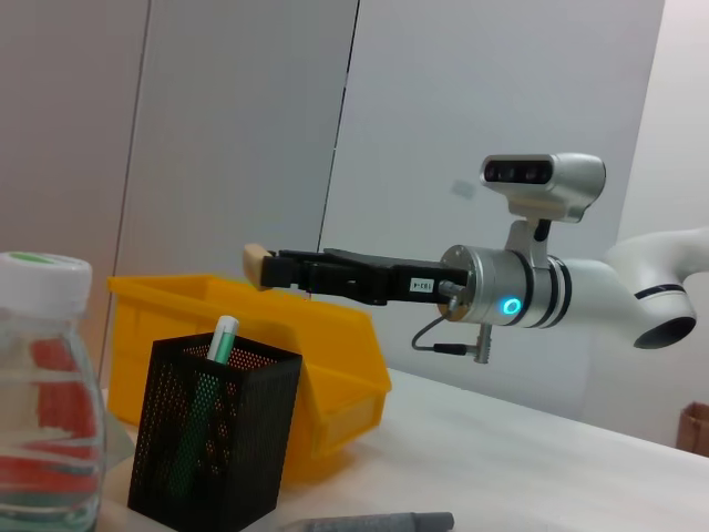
Where along the depth axis is the holder located at (212, 444), counting from the camera, in cm? Answer in a sentence.
The camera is separated from the holder located at (212, 444) by 41 centimeters.
Work out how far point (591, 514) is from the holder located at (212, 444). I need it in cm. Answer in a sentence.
The distance separating point (591, 514) and the holder located at (212, 444) is roughly 34 centimeters.
From where this photo was taken, how far away is point (106, 197), in cm? Answer in a sentence.
The camera sees point (106, 197) at a depth of 62 centimeters.
Point (408, 63) and point (591, 514): which one is nearer to the camera? Answer in a sentence.
Of point (408, 63) and point (591, 514), the camera is closer to point (591, 514).
Distance from point (252, 381) to point (38, 395), in cm? Answer in a sentence.
The distance separating point (38, 395) and point (252, 381) is roughly 18 centimeters.
between point (252, 381) and point (605, 508) which is further from camera
Answer in a sentence.
Comparing how far point (252, 381) and point (605, 508) are from the camera, the farther is point (605, 508).
what is distance of point (38, 395) to the camera
I need it in cm. Answer in a sentence.
From the viewpoint of this photo, point (38, 395) is 24 centimeters away.
